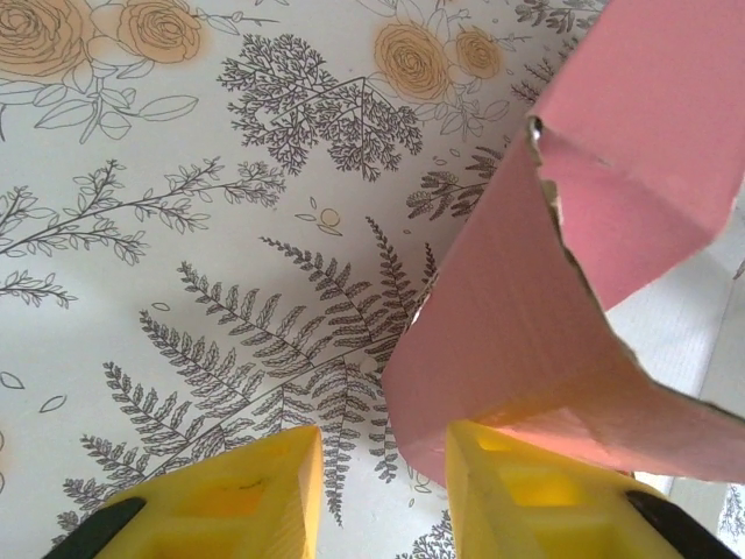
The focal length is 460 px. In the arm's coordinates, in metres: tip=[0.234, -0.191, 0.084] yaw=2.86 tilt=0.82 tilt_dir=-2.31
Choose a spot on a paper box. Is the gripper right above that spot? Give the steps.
Paper box: at (547, 303)
Going straight down, the gripper lands at: (295, 430)
Gap right in the picture: about 0.003 m
Gap up in the picture: about 0.021 m
Picture right, in the arm's axes = (cos(yaw), sin(yaw)) = (cos(2.86), sin(2.86)) = (-0.961, 0.278)
Picture up, in the arm's axes = (-sin(yaw), cos(yaw)) = (-0.278, -0.961)
Move = gap right * picture right + gap up * picture up = 0.003 * (-0.961, 0.278) + 0.021 * (-0.278, -0.961) = (-0.009, -0.019) m
Target = tip + move = (0.234, -0.191) + (-0.009, -0.019) = (0.225, -0.210) m
Length of the move = sqrt((-0.009)^2 + (-0.019)^2) = 0.021 m
Lined up (within 0.02 m)? 0.021 >= 0.02, so no
